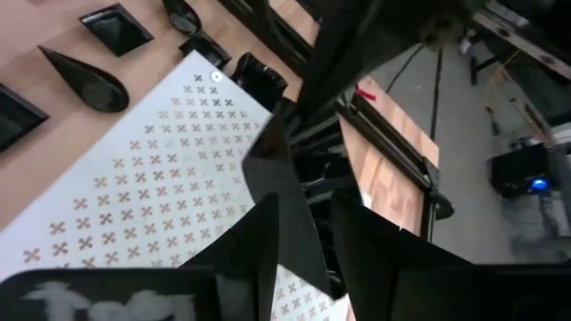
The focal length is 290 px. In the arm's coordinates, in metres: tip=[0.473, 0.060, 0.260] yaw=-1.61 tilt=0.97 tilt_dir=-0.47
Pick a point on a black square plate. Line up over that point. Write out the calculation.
Black square plate: pixel (22, 116)
Going straight down, the gripper lands at: (210, 255)
Error right in the image ≈ -0.162 m
Error up in the image ≈ 0.136 m
Image right, in the arm's axes = (cos(yaw), sin(yaw)) = (cos(-1.61), sin(-1.61)) = (-0.039, -0.999)
Image up, in the arm's axes = (-sin(yaw), cos(yaw)) = (0.999, -0.039)
Move = error right · image right + error up · image up = -0.162 · (-0.039, -0.999) + 0.136 · (0.999, -0.039) = (0.142, 0.157) m
New position = tip + move = (0.473, 0.060) + (0.142, 0.157) = (0.615, 0.217) m
Length of the move = √(0.142² + 0.157²) = 0.212 m
Already lined up (within 0.02 m)? 0.212 ≥ 0.02, so no
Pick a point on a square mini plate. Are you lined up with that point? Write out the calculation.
Square mini plate: pixel (111, 23)
Going straight down, the gripper lands at: (210, 255)
Error right in the image ≈ -0.124 m
Error up in the image ≈ 0.290 m
Image right, in the arm's axes = (cos(yaw), sin(yaw)) = (cos(-1.61), sin(-1.61)) = (-0.039, -0.999)
Image up, in the arm's axes = (-sin(yaw), cos(yaw)) = (0.999, -0.039)
Move = error right · image right + error up · image up = -0.124 · (-0.039, -0.999) + 0.290 · (0.999, -0.039) = (0.295, 0.113) m
New position = tip + move = (0.473, 0.060) + (0.295, 0.113) = (0.768, 0.173) m
Length of the move = √(0.295² + 0.113²) = 0.316 m
Lined up (within 0.02 m)? 0.316 ≥ 0.02, so no
